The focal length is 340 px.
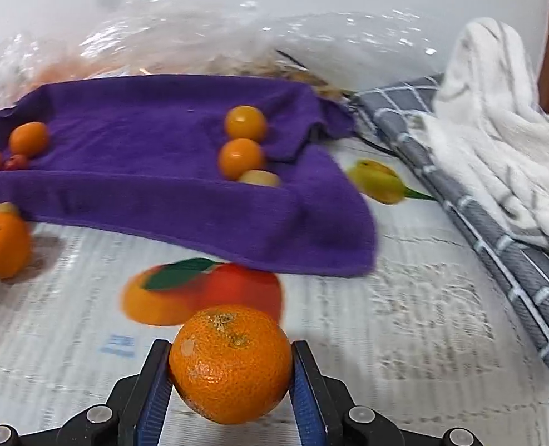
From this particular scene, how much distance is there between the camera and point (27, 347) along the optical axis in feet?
0.43

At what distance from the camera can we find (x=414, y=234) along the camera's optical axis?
8.75 inches

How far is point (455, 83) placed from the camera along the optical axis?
1.047 feet

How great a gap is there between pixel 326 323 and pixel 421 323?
0.176 ft

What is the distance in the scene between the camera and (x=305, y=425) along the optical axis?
81mm

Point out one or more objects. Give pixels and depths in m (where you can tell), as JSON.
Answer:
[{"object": "tablecloth", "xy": [419, 385], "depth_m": 0.138}, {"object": "purple towel", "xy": [141, 173]}, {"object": "white fluffy towel", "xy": [519, 162]}, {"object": "grey checked woven cloth", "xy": [519, 268], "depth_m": 0.173}, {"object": "mandarin", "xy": [231, 365], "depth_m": 0.090}]

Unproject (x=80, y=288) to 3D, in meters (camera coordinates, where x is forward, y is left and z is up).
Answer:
(0.163, 0.106, -0.034)

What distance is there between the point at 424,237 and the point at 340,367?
120mm

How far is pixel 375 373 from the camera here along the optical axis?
14.2 cm

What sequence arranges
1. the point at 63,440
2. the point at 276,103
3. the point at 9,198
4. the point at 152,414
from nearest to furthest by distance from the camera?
the point at 63,440
the point at 152,414
the point at 9,198
the point at 276,103

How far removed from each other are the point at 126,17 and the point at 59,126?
188 mm

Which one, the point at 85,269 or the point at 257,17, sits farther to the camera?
the point at 257,17

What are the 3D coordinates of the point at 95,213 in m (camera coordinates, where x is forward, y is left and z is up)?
(0.193, 0.110, 0.008)

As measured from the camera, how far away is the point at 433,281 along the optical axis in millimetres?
190

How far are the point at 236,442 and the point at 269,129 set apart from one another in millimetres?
252

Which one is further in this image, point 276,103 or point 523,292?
point 276,103

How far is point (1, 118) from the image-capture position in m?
0.27

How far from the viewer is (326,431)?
0.07m
